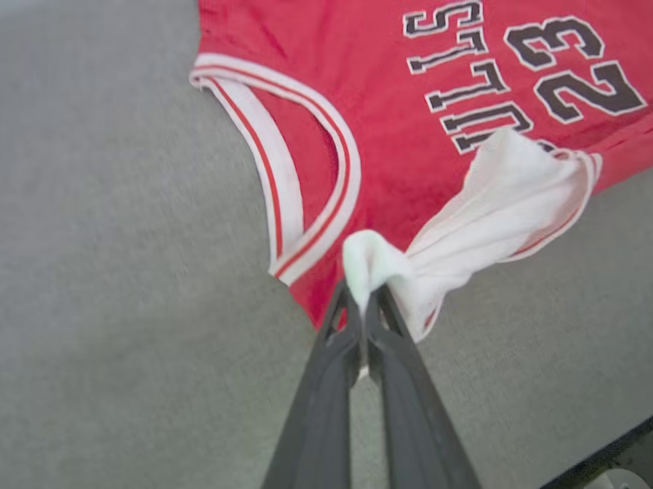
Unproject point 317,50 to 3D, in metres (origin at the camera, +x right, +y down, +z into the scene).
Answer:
(-0.007, -0.142, 0.237)

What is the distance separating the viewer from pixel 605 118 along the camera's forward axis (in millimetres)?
212

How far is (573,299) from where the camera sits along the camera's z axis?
0.198 meters

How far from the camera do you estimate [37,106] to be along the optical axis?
9.71 inches

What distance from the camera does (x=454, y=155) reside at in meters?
0.211

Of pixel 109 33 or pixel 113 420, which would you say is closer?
pixel 113 420

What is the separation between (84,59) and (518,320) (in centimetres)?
36.0

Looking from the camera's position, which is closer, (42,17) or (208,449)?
(208,449)

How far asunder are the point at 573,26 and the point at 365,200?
0.746 ft

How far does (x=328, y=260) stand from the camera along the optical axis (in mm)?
201

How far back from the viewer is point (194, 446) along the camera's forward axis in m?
0.189

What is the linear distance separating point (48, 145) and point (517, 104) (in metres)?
0.327

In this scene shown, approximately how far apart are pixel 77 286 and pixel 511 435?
0.274 m

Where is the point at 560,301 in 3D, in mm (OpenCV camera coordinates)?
(150, 37, 198)

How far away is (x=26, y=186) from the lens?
0.229 metres

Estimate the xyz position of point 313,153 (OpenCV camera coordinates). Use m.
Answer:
(-0.009, -0.060, 0.217)

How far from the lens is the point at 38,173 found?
231 millimetres

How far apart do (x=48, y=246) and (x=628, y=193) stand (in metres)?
0.387

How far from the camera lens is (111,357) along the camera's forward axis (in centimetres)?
19.8

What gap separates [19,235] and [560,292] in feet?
1.136
